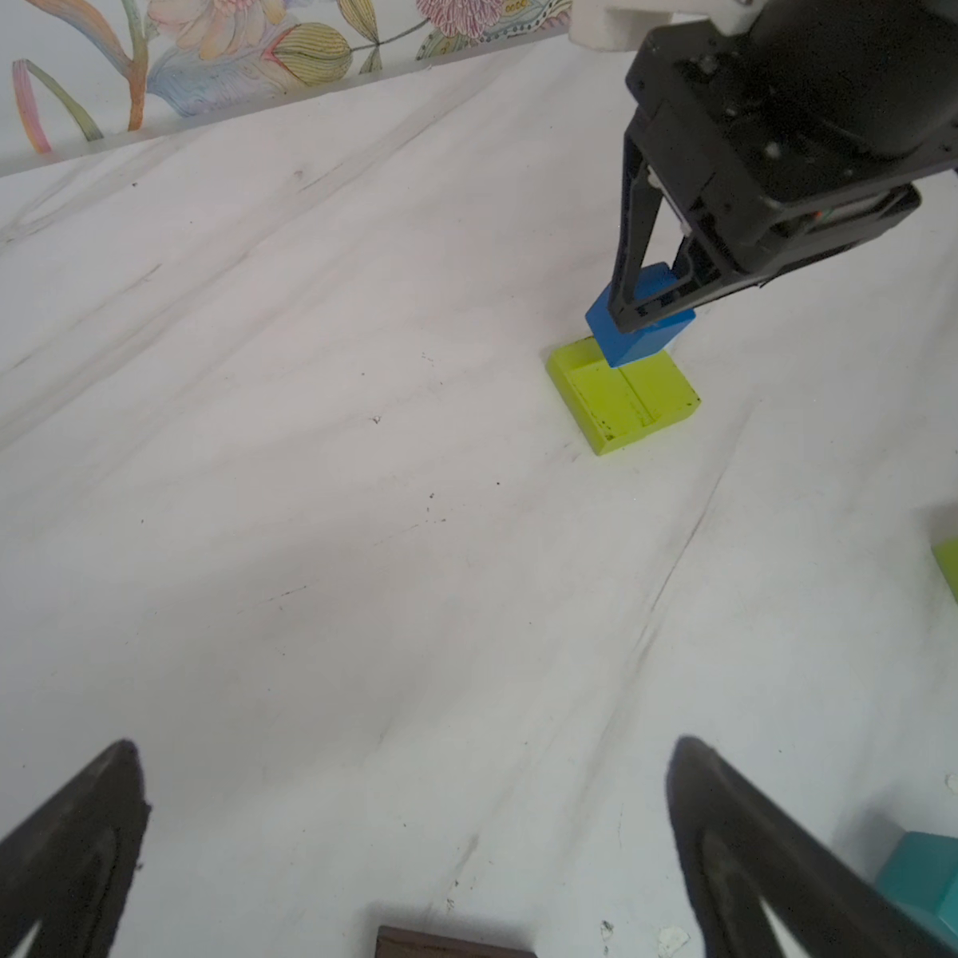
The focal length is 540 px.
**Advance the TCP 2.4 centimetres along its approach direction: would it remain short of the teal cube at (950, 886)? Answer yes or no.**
Yes.

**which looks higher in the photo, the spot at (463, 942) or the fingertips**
The fingertips.

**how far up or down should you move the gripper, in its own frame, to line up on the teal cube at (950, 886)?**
Down: 11.7 centimetres.

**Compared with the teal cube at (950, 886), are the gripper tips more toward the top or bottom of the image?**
Top.

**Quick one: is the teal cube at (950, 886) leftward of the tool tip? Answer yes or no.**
No.

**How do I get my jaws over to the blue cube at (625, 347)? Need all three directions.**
Right: 10.9 centimetres, then up: 1.9 centimetres, then forward: 19.4 centimetres.

